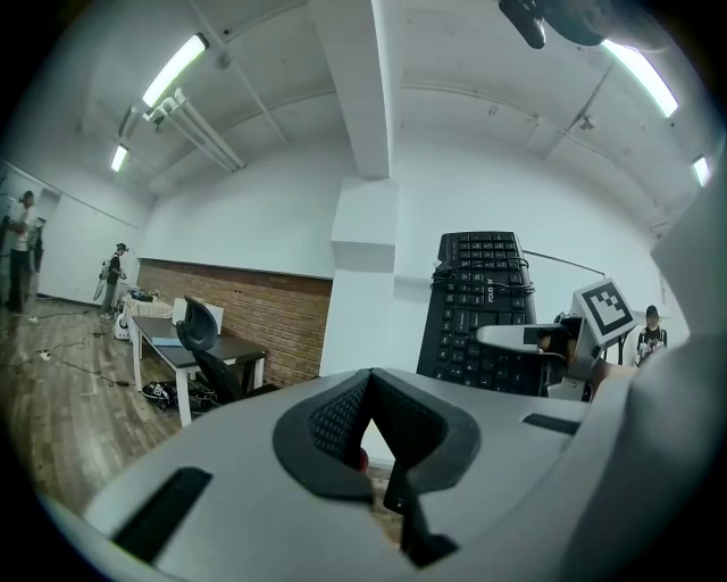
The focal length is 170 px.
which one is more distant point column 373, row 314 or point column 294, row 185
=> point column 294, row 185
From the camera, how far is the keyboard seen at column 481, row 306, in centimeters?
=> around 22.1 centimeters
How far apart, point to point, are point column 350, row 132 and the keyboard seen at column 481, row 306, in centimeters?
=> around 110.4 centimeters
